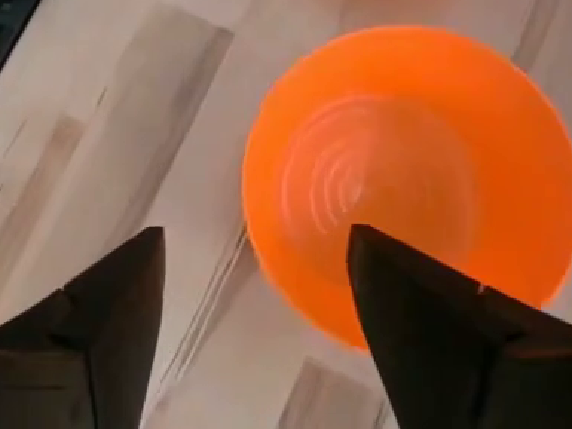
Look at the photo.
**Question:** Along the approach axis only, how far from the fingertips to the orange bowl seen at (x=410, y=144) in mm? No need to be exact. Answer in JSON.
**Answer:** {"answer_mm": 108}

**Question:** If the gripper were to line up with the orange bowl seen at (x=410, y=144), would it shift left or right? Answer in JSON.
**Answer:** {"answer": "right"}

